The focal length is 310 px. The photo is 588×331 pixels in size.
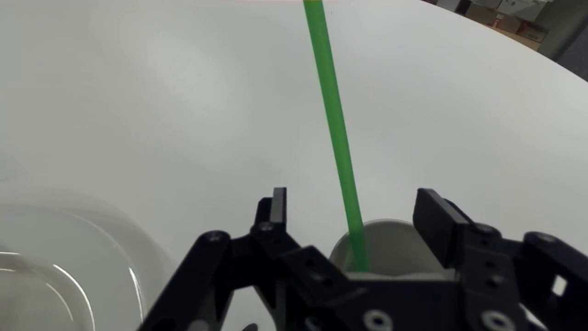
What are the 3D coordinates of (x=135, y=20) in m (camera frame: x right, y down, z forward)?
(-0.253, -0.238, 0.519)

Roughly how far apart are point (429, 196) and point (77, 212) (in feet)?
0.947

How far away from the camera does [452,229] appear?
0.418 ft

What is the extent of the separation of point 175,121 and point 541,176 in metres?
0.453

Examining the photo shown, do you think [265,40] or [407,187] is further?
[265,40]

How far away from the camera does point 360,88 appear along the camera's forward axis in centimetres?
46.9

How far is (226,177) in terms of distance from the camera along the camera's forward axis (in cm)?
32.7

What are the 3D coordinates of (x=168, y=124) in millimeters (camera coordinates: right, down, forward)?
(-141, -48, 368)

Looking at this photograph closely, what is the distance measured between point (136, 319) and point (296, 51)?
437 millimetres

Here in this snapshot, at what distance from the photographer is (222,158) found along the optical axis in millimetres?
344

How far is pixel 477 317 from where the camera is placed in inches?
2.80

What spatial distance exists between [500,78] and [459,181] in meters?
0.303

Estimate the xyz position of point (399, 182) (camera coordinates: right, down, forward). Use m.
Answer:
(0.123, 0.019, 0.351)

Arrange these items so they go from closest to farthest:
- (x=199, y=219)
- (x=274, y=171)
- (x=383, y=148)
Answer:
(x=199, y=219) < (x=274, y=171) < (x=383, y=148)

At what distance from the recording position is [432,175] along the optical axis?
365 millimetres

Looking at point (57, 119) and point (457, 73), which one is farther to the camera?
point (457, 73)

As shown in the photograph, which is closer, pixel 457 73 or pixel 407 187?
pixel 407 187

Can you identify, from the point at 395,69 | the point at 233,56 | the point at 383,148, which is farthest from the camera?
the point at 395,69

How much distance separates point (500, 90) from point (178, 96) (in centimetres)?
50.4

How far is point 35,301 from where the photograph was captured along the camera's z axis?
224mm

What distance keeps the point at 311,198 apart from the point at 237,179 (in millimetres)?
79

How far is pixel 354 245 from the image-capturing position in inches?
6.67

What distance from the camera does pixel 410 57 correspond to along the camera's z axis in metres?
0.555
